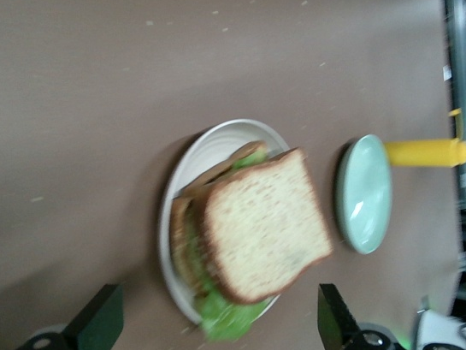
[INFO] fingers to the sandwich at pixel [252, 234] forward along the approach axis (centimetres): 11
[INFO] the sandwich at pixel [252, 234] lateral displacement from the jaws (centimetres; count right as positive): +2
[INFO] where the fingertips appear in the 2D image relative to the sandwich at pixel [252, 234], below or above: below
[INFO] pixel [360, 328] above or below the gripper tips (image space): below
